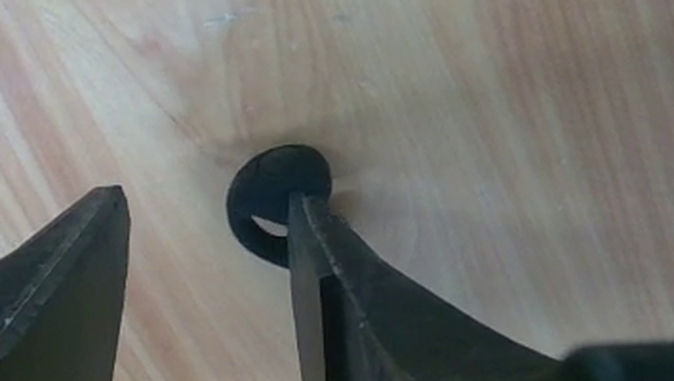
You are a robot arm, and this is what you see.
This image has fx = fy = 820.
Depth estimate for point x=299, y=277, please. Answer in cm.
15.7 cm

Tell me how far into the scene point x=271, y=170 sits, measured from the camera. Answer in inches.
6.3 in

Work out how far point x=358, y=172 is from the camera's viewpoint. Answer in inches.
6.3 in

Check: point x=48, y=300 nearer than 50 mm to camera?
no

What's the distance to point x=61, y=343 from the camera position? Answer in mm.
97 mm

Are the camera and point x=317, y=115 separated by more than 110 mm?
yes

